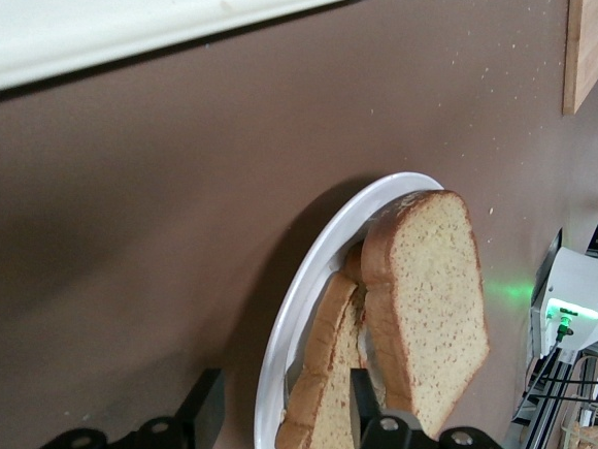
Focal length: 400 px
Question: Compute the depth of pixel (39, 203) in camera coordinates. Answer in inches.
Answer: 5.1

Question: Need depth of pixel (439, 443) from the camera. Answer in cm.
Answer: 10.7

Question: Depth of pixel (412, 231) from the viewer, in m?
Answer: 0.215

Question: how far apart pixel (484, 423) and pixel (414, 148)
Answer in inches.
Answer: 19.1

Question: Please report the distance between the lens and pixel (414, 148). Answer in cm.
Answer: 29.7

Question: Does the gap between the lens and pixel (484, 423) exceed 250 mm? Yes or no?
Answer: Yes

